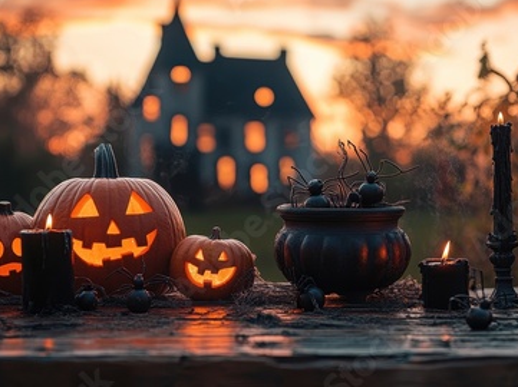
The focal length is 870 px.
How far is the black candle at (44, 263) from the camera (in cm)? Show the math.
Endpoints: (50, 214), (53, 309)
Actual size: about 34.8 cm
Size in pixels = sqrt((53 - 50)^2 + (309 - 214)^2) = 95 px
Depth = focal length * actual size / size in pixels = 870 * 34.8 / 95 = 318.7 cm
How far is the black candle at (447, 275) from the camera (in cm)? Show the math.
Endpoints: (447, 241), (447, 309)
Actual size: about 26.0 cm
Size in pixels = 309 - 241 = 68 px
Depth = focal length * actual size / size in pixels = 870 * 26.0 / 68 = 332.6 cm
